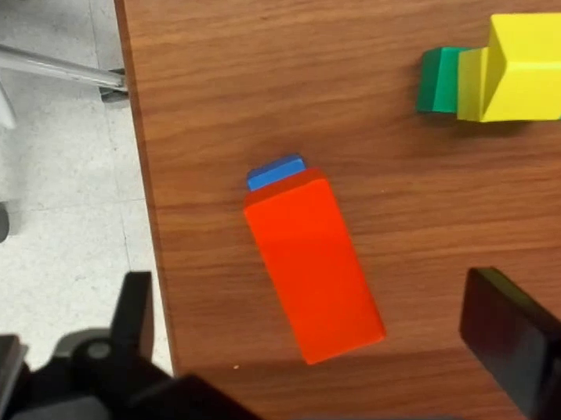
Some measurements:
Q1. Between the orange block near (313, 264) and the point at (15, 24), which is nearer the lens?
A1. The orange block near (313, 264) is closest.

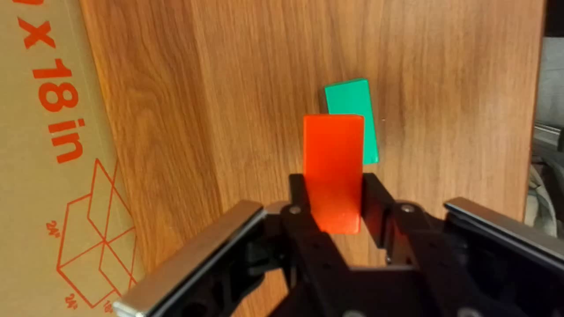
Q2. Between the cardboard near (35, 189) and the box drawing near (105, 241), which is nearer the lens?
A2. The cardboard is closest.

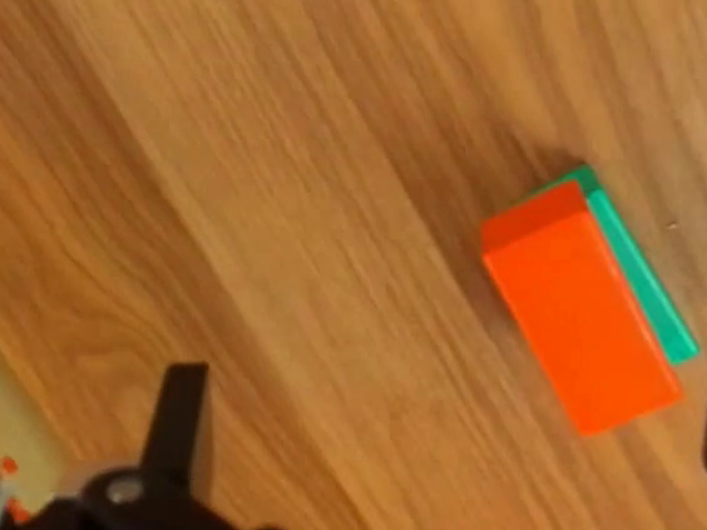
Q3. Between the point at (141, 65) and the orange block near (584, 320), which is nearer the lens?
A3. The orange block near (584, 320) is closest.

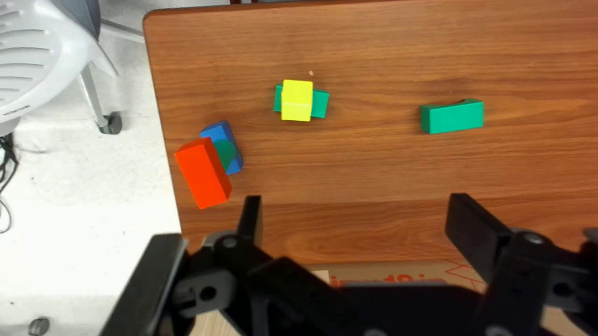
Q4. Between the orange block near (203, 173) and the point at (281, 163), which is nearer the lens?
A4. The orange block near (203, 173) is closest.

